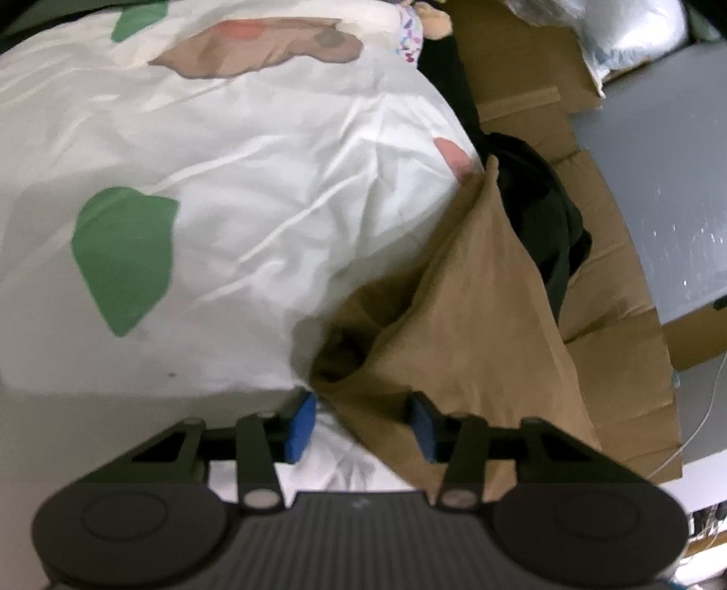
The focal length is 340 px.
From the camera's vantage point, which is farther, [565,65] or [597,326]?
[597,326]

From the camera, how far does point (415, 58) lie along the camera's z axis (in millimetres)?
362

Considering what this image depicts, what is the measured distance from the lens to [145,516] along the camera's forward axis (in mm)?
45

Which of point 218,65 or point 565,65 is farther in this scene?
point 565,65

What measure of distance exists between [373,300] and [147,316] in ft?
0.395

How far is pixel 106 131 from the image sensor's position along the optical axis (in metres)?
0.113

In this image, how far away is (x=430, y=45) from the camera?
14.81 inches

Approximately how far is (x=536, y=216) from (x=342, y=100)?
29.5 centimetres

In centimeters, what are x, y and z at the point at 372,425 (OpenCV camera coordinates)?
(0.5, 5.1, 16.1)

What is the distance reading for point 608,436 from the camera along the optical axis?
53.6 cm

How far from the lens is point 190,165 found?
0.148 m

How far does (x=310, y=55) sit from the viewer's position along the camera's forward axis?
0.186 metres

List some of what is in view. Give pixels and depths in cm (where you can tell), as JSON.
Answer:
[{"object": "brown garment", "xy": [459, 318]}, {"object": "white duvet", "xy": [255, 191], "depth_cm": 17.1}]

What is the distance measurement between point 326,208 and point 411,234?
0.212ft

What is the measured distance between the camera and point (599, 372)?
20.26 inches

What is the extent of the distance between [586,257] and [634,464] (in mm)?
480

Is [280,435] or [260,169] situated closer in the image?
[280,435]

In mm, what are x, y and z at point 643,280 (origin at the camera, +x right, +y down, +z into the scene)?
(477, -70, 423)
